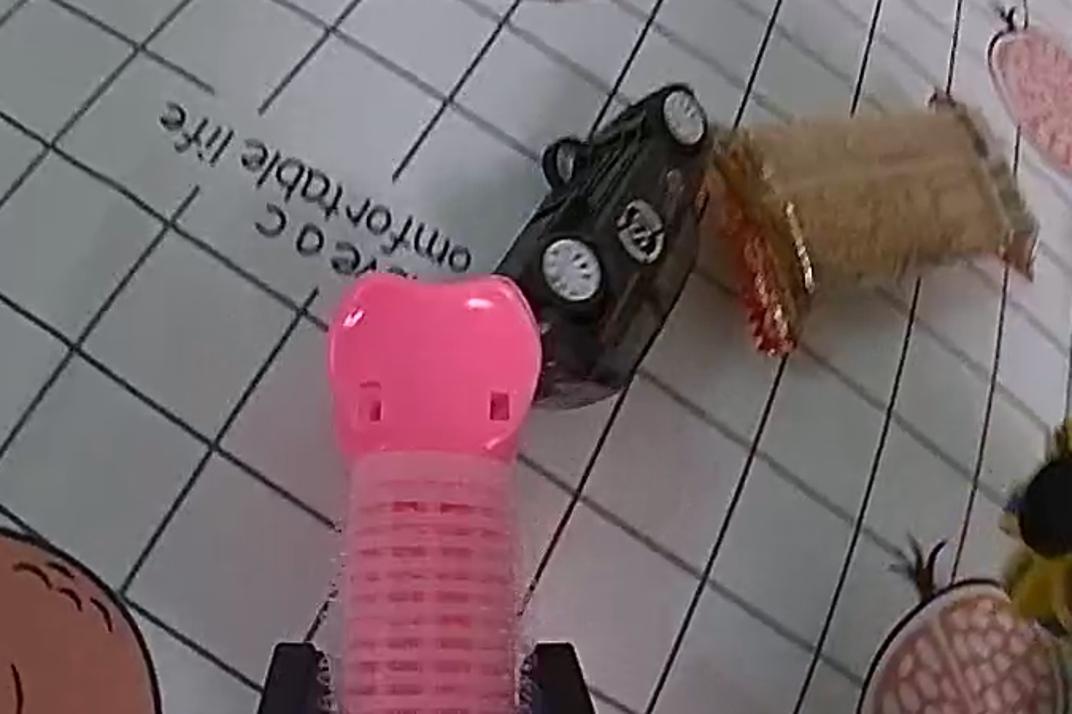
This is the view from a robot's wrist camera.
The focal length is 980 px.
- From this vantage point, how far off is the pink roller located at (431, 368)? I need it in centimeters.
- ~12.1 cm
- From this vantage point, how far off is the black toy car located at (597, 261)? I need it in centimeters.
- ~15.1 cm
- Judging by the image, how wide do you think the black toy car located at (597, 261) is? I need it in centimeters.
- ~2.9 cm
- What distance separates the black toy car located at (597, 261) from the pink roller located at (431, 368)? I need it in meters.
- ~0.044 m
